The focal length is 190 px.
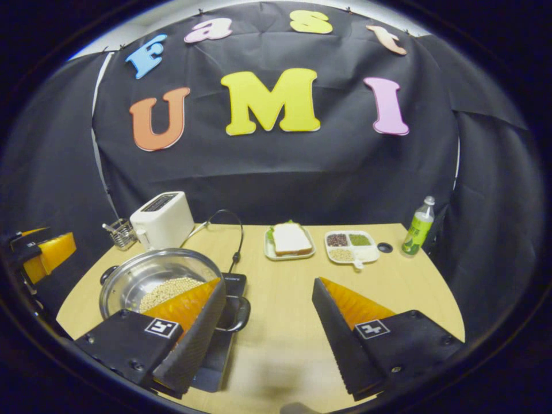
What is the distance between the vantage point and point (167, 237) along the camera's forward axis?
477mm

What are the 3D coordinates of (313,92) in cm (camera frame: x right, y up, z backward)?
(14.1, 47.6, -54.8)

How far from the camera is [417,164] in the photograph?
2.027ft

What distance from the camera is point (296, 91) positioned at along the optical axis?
0.552 meters

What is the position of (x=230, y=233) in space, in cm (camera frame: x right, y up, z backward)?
(-15.8, -10.5, -61.8)

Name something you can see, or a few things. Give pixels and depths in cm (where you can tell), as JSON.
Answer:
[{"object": "sandwich plate", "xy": [290, 240], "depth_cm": 52.1}, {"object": "cooktop", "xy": [232, 284], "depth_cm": 35.1}, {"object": "divided dish", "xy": [352, 246], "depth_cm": 50.8}, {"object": "pot", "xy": [152, 276], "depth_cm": 32.7}, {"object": "black cable", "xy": [236, 257]}, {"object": "green bottle", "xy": [418, 227], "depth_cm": 39.2}]

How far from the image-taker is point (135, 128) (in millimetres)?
527

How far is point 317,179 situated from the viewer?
0.695 metres

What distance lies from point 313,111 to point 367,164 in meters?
0.310

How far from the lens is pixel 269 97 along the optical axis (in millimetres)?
567

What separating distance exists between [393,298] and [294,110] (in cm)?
73.0

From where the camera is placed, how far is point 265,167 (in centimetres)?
68.6

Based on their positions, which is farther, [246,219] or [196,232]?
[246,219]

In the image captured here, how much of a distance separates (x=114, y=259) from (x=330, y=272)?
2.375 feet

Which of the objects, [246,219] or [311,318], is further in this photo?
[246,219]

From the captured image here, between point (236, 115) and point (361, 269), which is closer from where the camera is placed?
point (361, 269)

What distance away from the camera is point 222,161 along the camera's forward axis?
2.198 ft

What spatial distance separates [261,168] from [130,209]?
2.051ft
